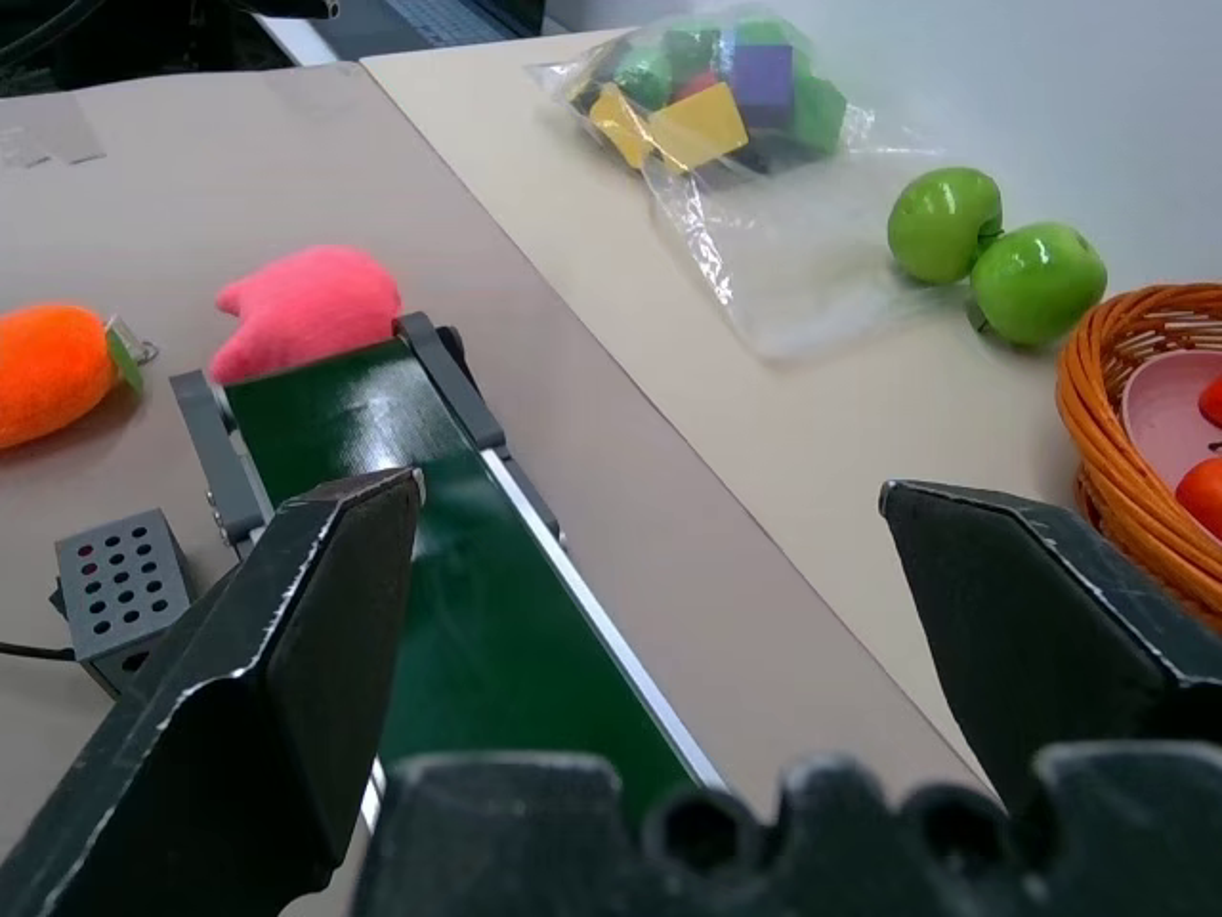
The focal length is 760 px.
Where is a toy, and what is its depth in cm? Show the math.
Position in the image: (63, 369)
Opposite edges: (61, 306), (61, 428)
Apparent size = 428 - 306 = 122 px
True size: about 6.0 cm
Distance from the camera = focal length * true size / apparent size = 760 * 6.0 / 122 = 37.4 cm
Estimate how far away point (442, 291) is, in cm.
47.5
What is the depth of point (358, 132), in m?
0.593
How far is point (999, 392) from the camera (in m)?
0.466
